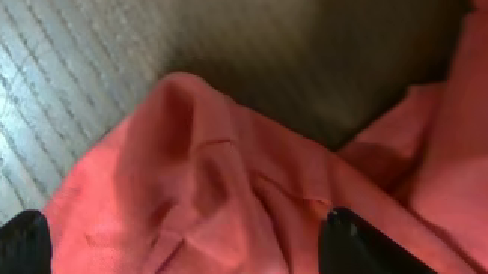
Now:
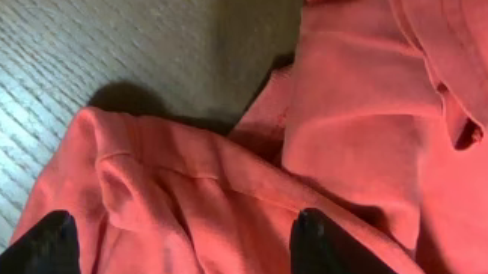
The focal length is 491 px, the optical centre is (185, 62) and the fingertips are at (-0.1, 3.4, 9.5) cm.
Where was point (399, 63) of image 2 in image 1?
out of view
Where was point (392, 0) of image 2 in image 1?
out of view
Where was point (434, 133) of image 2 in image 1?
out of view
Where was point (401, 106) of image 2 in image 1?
out of view
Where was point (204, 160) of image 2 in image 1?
[314, 178]
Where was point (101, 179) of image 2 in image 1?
[196, 171]
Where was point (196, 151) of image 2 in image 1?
[304, 165]
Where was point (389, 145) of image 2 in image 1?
out of view
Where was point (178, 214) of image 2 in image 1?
[282, 242]
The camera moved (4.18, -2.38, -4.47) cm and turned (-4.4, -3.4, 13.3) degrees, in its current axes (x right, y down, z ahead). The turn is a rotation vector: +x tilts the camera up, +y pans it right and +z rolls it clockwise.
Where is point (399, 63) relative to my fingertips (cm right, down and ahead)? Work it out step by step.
Match in image 1: out of view, so can't triangulate
Depth by eye ≈ 16.7 cm
Right of the camera = (x − centre x) × depth ÷ focal length = (399 − 185) × 16.7 ÷ 491 = 7.3 cm
Down from the camera = (y − centre y) × depth ÷ focal length = (63 − 62) × 16.7 ÷ 491 = 0.0 cm
From the fingertips = (right, down, depth) − fingertips = (7.3, 0.0, 16.7) − (-0.1, 3.4, 9.5) = (7.4, -3.4, 7.2) cm
Is that point where the fingertips would close? no
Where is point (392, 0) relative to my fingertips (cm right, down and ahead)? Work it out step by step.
Match in image 1: out of view, so can't triangulate
Depth by eye ≈ 16.1 cm
Right of the camera = (x − centre x) × depth ÷ focal length = (392 − 185) × 16.1 ÷ 491 = 6.8 cm
Down from the camera = (y − centre y) × depth ÷ focal length = (0 − 62) × 16.1 ÷ 491 = -2.0 cm
From the fingertips = (right, down, depth) − fingertips = (6.8, -2.0, 16.1) − (-0.1, 3.4, 9.5) = (6.9, -5.4, 6.6) cm
Is that point where the fingertips would close? no
